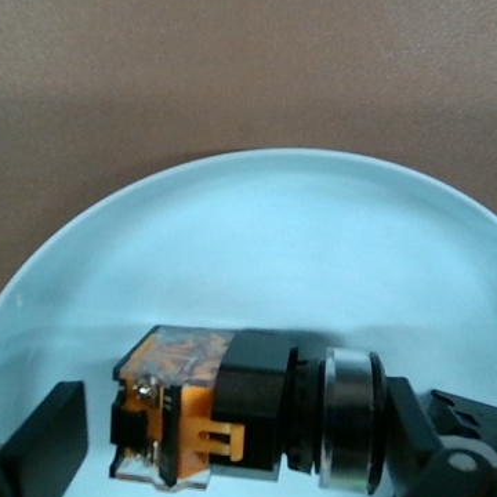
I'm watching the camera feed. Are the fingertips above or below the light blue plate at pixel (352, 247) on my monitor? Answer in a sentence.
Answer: The fingertips appear below the light blue plate at pixel (352, 247) in the photo.
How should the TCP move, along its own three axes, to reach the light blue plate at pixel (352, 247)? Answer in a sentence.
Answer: Go 35mm right, 46mm up and 4mm back.
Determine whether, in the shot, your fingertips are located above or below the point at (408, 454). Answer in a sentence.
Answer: In the shot, the fingertips are above the point at (408, 454).
